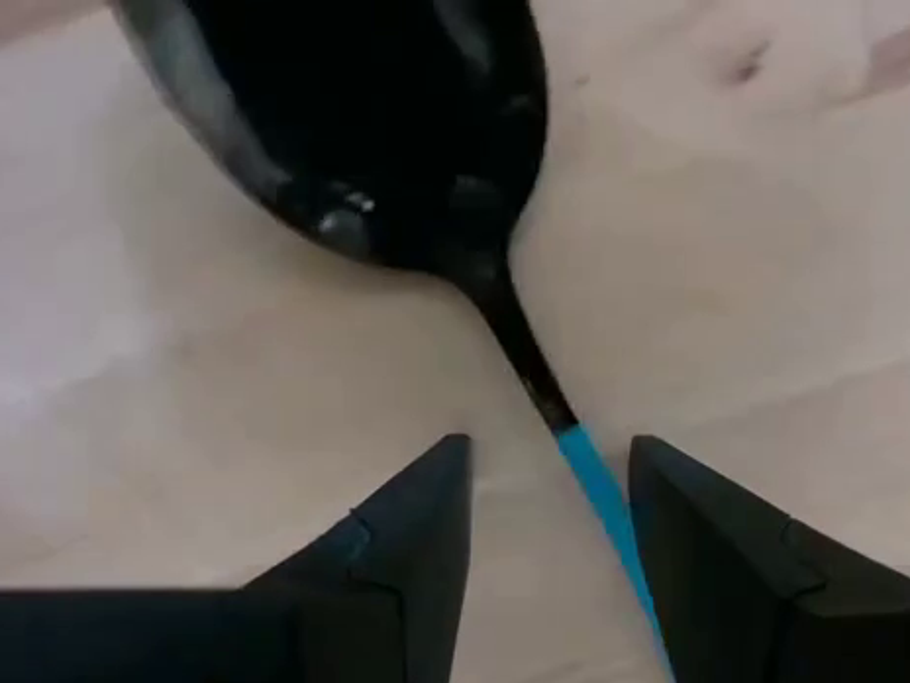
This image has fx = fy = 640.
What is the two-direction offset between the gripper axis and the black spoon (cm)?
2.6 centimetres left, then 5.8 centimetres up.

